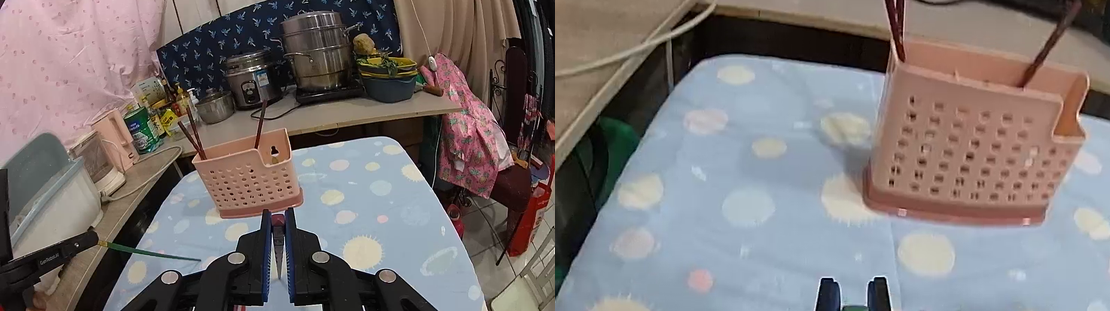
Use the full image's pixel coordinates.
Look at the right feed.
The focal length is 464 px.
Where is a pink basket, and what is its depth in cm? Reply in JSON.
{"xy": [971, 151], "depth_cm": 37.1}
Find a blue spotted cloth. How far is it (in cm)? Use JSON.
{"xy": [740, 253], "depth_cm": 36.0}
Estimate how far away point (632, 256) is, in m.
0.337
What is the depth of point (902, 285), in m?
0.362
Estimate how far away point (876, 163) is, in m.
0.397
